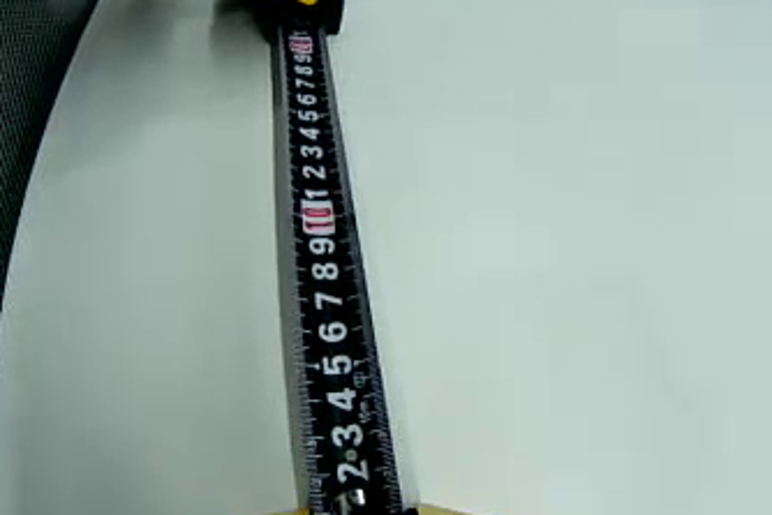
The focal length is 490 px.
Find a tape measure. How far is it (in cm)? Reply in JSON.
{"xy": [340, 419], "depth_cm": 12.7}
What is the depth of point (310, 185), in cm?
16.3
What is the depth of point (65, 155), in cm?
19.4
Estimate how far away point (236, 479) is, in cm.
13.1
